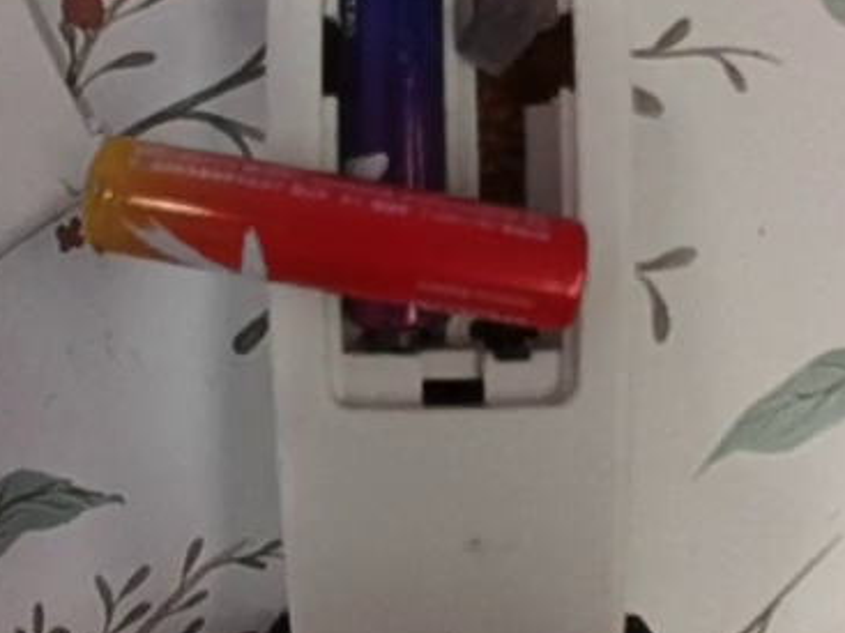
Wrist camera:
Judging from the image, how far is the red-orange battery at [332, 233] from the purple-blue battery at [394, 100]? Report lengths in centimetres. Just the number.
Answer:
1.7
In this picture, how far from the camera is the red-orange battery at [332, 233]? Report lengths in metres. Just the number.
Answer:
0.062
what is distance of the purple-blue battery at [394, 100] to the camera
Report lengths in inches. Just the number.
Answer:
2.8
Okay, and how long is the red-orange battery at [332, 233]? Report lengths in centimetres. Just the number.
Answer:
4.3
